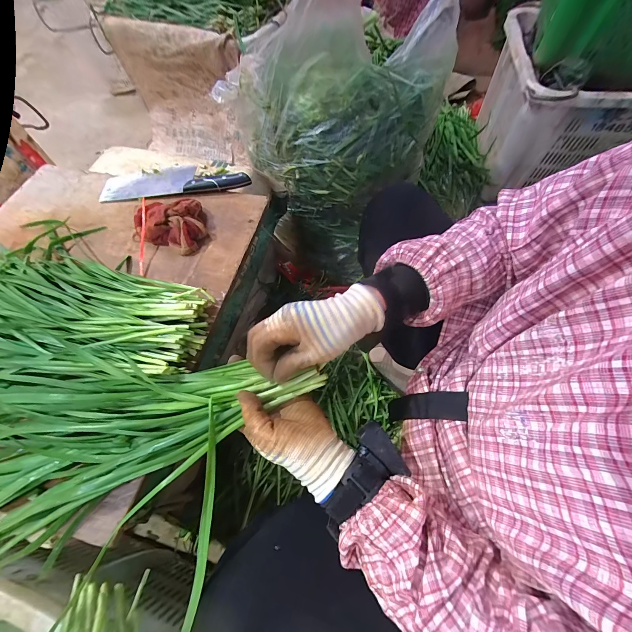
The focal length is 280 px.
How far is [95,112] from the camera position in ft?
4.633

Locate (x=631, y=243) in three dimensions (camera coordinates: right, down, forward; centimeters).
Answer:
(20.2, -4.7, 18.0)

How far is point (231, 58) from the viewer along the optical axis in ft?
3.027

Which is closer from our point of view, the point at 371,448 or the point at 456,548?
the point at 456,548

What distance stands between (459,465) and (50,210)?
0.786m

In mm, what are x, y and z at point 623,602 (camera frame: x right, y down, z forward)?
(154, 144, 141)

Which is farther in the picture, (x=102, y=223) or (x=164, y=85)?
(x=164, y=85)

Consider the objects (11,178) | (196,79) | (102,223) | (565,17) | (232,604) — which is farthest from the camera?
(196,79)

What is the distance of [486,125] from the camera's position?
0.942 metres

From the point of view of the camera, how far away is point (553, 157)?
807 millimetres

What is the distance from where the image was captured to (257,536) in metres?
0.311

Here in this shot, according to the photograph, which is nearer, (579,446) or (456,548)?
(579,446)

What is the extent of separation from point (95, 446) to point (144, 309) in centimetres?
16.6

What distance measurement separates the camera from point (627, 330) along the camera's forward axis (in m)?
0.175

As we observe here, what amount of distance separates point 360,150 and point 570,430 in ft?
1.975

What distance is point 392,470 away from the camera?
0.308 metres

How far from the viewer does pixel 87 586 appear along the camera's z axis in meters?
0.275

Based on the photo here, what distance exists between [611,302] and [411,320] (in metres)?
0.182

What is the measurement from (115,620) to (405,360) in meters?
0.568

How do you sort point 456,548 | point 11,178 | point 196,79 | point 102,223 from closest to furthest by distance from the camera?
point 456,548 → point 102,223 → point 11,178 → point 196,79

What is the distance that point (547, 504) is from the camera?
18.9cm

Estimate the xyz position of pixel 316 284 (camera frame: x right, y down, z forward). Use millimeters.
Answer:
(2, -97, 861)

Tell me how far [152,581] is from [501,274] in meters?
0.661
